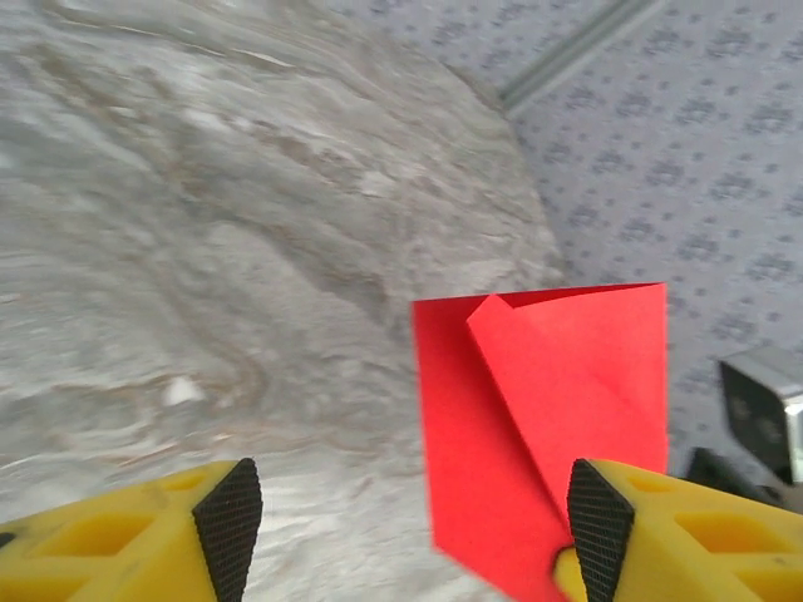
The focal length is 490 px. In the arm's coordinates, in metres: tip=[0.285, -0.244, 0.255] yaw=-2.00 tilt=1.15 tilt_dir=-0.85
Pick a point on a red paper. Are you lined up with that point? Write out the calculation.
Red paper: pixel (540, 381)
Spot straight below the gripper: (95, 552)
Error right in the image: about 0.077 m
Error up in the image: about 0.047 m
Image right, in the arm's axes = (cos(yaw), sin(yaw)) = (cos(-2.00), sin(-2.00)) = (-0.416, -0.909)
Image up, in the arm's axes = (-sin(yaw), cos(yaw)) = (0.909, -0.416)
Move = error right * image right + error up * image up = 0.077 * (-0.416, -0.909) + 0.047 * (0.909, -0.416) = (0.011, -0.090) m
Target = tip + move = (0.285, -0.244) + (0.011, -0.090) = (0.296, -0.334) m
Distance to move = sqrt(0.011^2 + (-0.090)^2) = 0.091 m
Lined up (within 0.02 m)? 0.091 >= 0.02, so no
